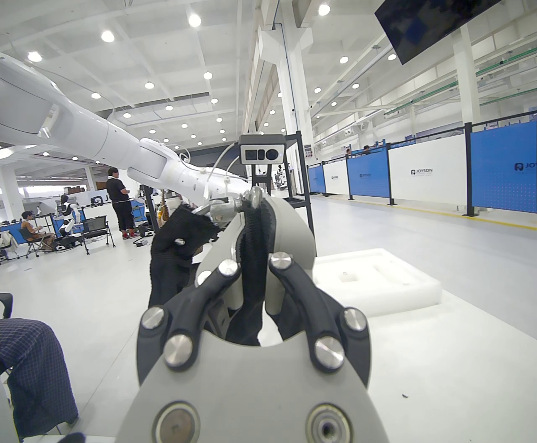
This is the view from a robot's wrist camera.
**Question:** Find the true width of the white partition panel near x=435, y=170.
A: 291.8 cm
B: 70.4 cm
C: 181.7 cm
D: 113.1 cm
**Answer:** D: 113.1 cm

